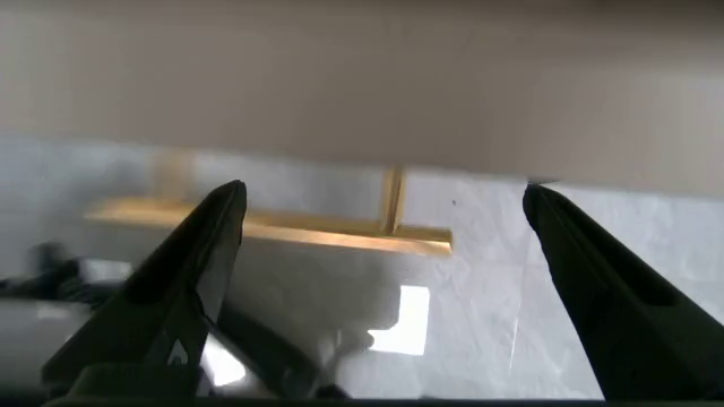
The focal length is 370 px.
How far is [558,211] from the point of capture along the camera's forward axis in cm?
10.5
